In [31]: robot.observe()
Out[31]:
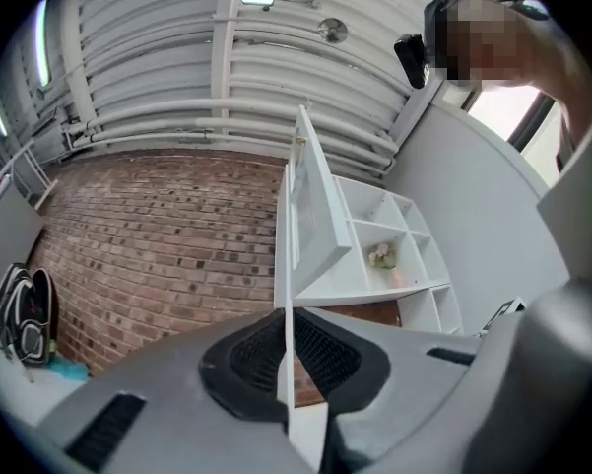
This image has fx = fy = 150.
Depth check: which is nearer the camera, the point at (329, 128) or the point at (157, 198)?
the point at (157, 198)
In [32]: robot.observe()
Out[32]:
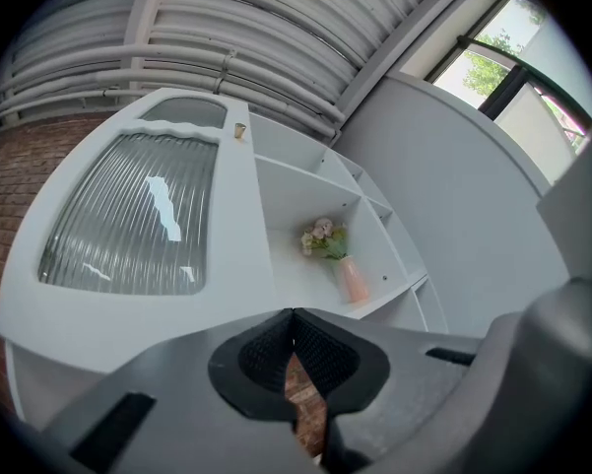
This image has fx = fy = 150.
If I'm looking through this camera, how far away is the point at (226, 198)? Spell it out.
one hundred fifty-two millimetres
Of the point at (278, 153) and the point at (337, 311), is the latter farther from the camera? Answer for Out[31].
no
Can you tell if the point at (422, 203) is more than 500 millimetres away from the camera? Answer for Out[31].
yes
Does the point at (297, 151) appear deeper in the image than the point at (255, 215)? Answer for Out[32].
yes
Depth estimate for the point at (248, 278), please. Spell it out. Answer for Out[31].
seven hundred two millimetres
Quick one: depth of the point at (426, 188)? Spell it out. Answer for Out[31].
one thousand one hundred twenty-four millimetres
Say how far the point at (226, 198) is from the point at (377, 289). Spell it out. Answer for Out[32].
four hundred sixty-four millimetres
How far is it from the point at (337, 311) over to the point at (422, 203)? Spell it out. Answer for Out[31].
one thousand two hundred ninety-three millimetres
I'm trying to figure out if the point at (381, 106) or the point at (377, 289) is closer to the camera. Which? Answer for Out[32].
the point at (377, 289)
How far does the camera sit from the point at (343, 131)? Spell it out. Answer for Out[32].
one thousand three hundred twenty-one millimetres
